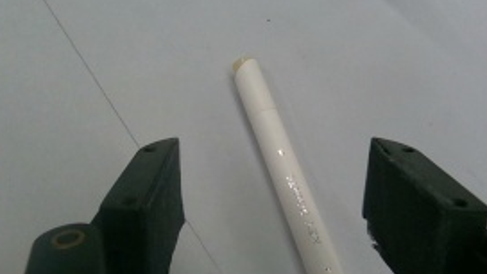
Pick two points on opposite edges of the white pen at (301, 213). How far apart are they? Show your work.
Actual size ~ 1.3 cm
Endpoints: (287, 220), (317, 207)
Size in pixels = sqrt((317 - 287)**2 + (220 - 207)**2) = 33 px
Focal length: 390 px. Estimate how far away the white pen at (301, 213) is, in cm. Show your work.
Depth = focal length * actual size / size in pixels = 390 * 1.3 / 33 = 15.4 cm
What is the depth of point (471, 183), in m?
0.163
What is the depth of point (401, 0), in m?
0.196
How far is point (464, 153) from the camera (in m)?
0.168
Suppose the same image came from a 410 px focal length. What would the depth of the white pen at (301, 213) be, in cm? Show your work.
Depth = focal length * actual size / size in pixels = 410 * 1.3 / 33 = 16.2 cm
